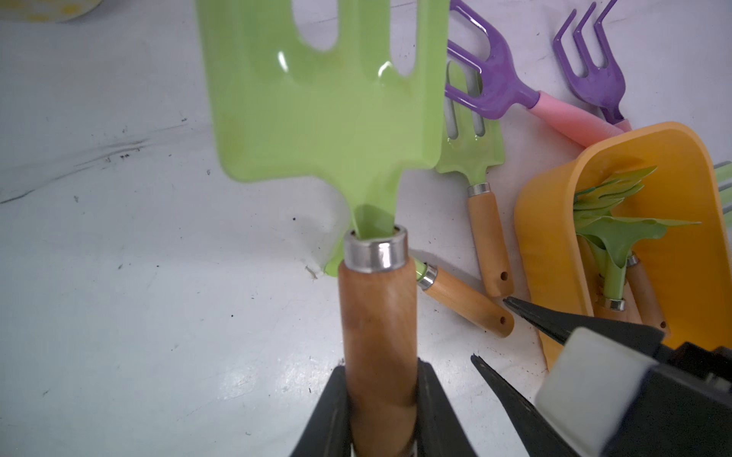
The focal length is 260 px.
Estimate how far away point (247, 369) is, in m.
0.178
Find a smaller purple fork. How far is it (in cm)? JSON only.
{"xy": [598, 88], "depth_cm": 25.5}
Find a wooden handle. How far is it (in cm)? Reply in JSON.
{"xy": [492, 250], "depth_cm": 20.3}
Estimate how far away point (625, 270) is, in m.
0.239
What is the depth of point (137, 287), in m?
0.161
